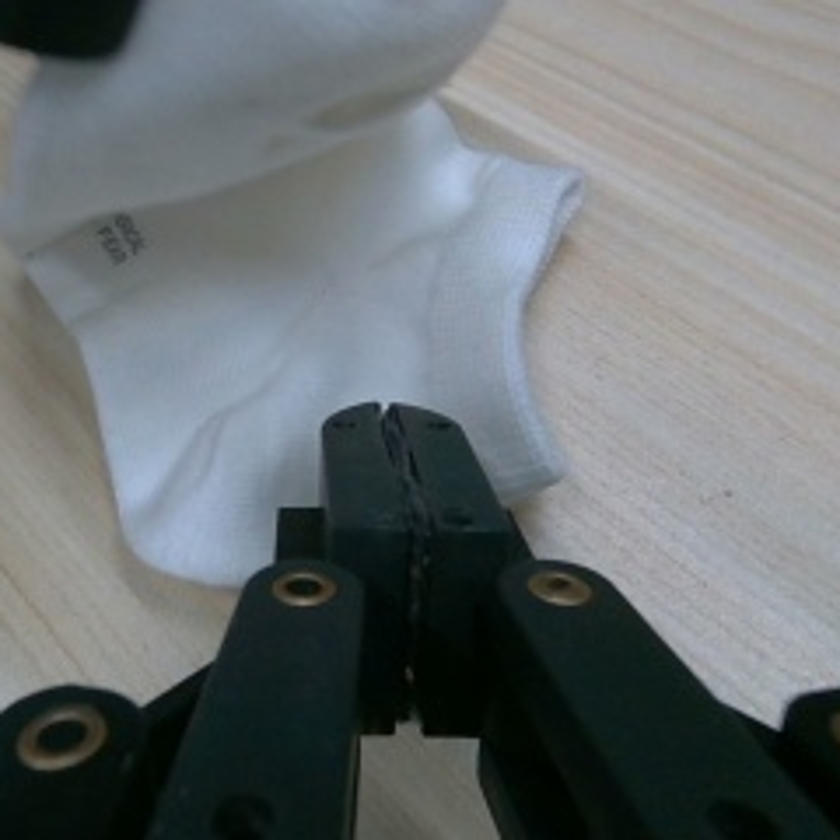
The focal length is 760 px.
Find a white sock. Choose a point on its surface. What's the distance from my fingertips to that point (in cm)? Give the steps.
Where the fingertips would meet: at (377, 463), depth: about 11.2 cm
White sock: at (285, 278), depth: about 12.2 cm
Forward = object depth - fingertip depth = 12.2 - 11.2 = 1.0 cm
Right of the fingertips: about -1.4 cm
Down from the fingertips: about -2.9 cm
Distance = sqrt(forward^2 + right^2 + down^2) = sqrt(1.0^2 + (-1.4)^2 + (-2.9)^2) = 3.4 cm
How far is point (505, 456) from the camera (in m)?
0.099
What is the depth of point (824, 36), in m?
0.155
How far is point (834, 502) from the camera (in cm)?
11.0
